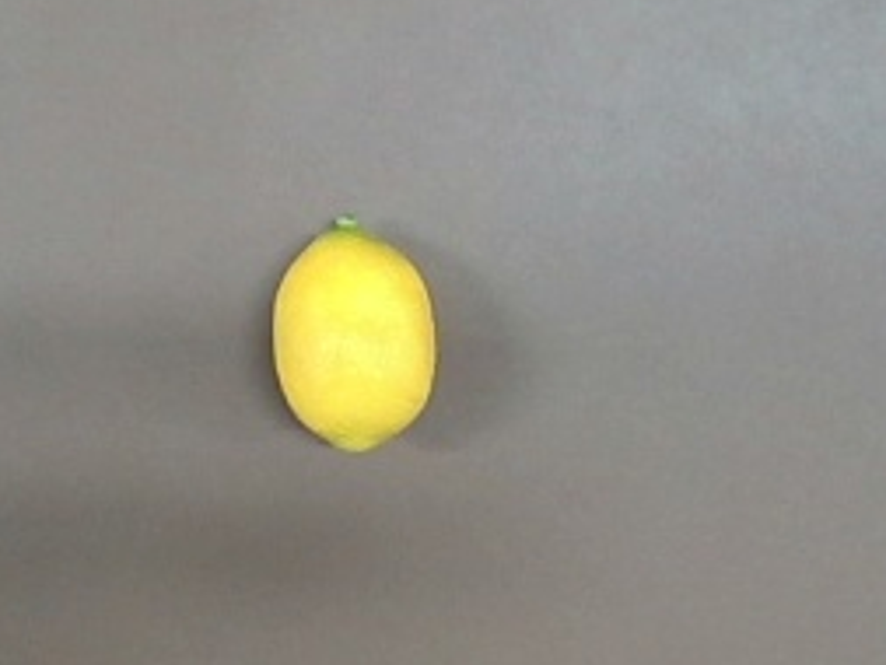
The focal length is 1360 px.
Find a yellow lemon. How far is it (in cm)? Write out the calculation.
Pixel: (355, 337)
Opposite edges: (283, 269), (422, 408)
Size in pixels = √((422 − 283)² + (408 − 269)²) = 197 px
Actual size ≈ 7.8 cm
Distance from the camera = focal length × actual size / size in pixels = 1360 × 7.8 / 197 = 53.8 cm
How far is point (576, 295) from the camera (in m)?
0.568
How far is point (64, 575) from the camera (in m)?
0.587
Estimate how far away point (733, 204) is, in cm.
56.2
